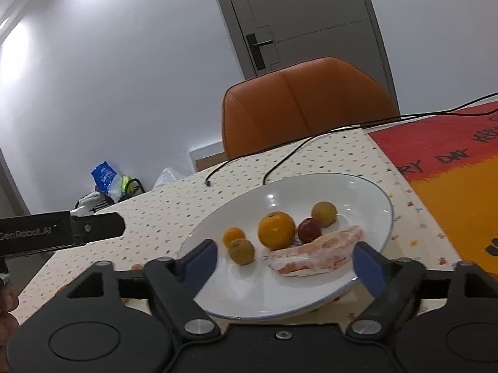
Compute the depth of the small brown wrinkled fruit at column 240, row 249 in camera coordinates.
Estimated at 26.4 centimetres.
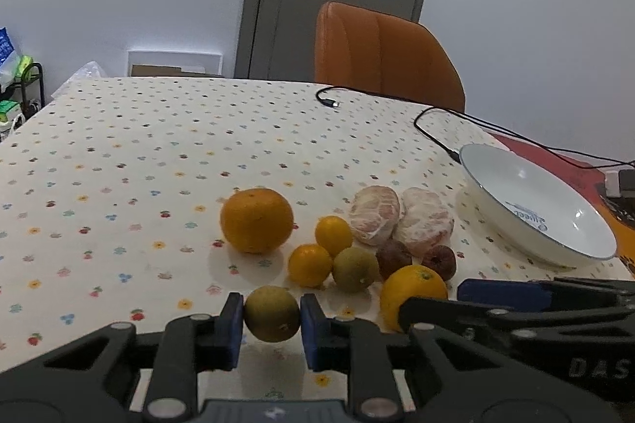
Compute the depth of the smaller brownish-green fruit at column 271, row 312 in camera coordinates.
Estimated at 14.4 centimetres.
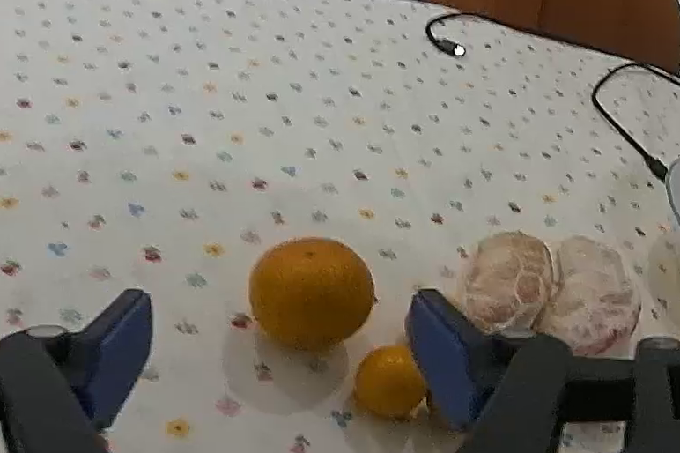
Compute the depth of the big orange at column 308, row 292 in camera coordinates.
Estimated at 21.6 centimetres.
